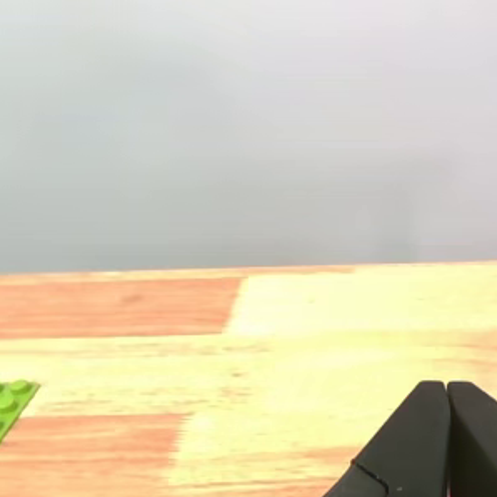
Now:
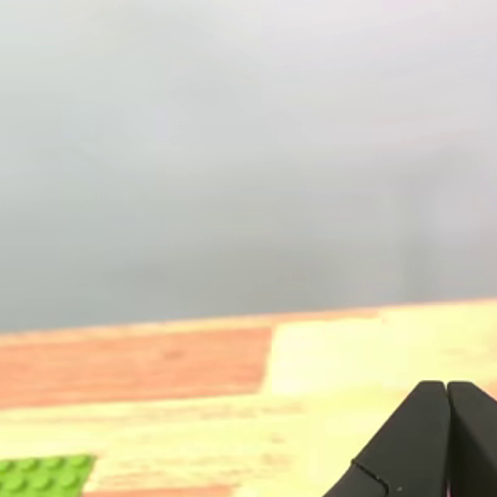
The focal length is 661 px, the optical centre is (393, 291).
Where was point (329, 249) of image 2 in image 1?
[307, 250]
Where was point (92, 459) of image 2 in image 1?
[34, 386]
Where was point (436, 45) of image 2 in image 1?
[424, 46]
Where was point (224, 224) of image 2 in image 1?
[201, 218]
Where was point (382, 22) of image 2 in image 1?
[372, 19]
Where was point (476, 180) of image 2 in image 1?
[458, 186]
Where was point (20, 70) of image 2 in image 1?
[3, 47]
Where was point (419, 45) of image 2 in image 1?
[407, 45]
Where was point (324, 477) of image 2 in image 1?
[285, 409]
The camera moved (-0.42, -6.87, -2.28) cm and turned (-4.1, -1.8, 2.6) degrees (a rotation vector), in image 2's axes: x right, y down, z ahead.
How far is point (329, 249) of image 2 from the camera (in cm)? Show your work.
Match in image 1: (307, 250)
Lens distortion: small
Without the rotation = (307, 250) rotated by (4.1, 1.8, -2.6) degrees = (325, 206)
Shift in y = 206 - 249 = -43 px
Pixels from centre = 206 - 291 = -85 px
Depth = (focal length × move down - pixels from centre × move ahead) / shift = (661 × (-6.87) - (-85) × (-2.28)) / (-43) = (-4541.07 - 193.8) / (-43) = -4734.87 / (-43) = 110.1 cm
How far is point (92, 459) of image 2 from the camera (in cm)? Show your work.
Match in image 1: (34, 386)
Lens distortion: small
Without the rotation = (34, 386) rotated by (4.1, 1.8, -2.6) degrees = (67, 352)
Shift in y = 352 - 459 = -107 px
Pixels from centre = 352 - 291 = 61 px
Depth = (focal length × move down - pixels from centre × move ahead) / shift = (661 × (-6.87) - 61 × (-2.28)) / (-107) = (-4541.07 - (-139.08)) / (-107) = -4401.99 / (-107) = 41.1 cm
